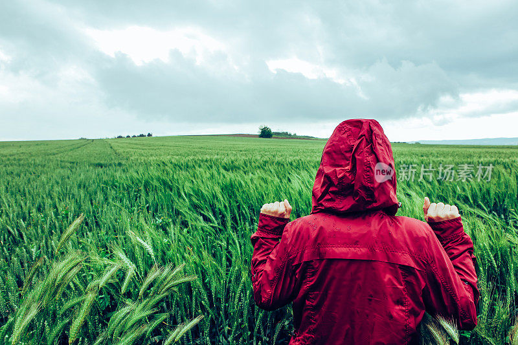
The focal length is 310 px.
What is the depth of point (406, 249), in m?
0.83
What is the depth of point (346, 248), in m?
0.85
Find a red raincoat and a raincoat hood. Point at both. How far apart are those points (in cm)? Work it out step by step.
Red raincoat: at (362, 253), depth ≈ 83.6 cm
Raincoat hood: at (355, 170), depth ≈ 83.5 cm
Gap in the image plane ≈ 22.7 cm
Depth gap = 83.6 - 83.5 = 0.1 cm
Total distance = √(gap in the image plane² + depth gap²) = √(22.7² + 0.1²) = 22.7 cm
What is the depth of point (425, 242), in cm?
83.9
